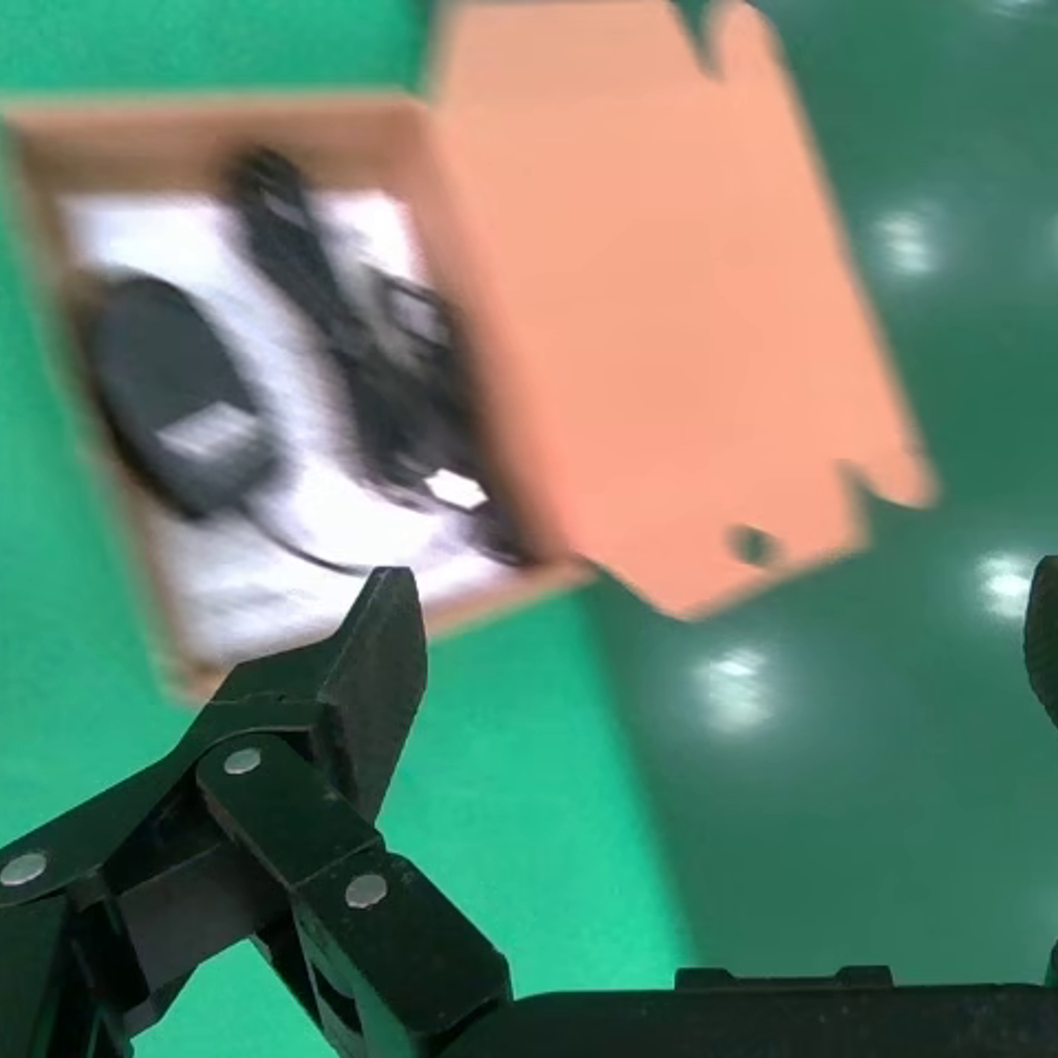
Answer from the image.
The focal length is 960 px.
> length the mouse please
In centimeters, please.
I'd put the mouse at 10.5 cm.
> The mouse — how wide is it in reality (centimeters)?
Roughly 5.6 cm.
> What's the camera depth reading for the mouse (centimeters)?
40.1 cm.
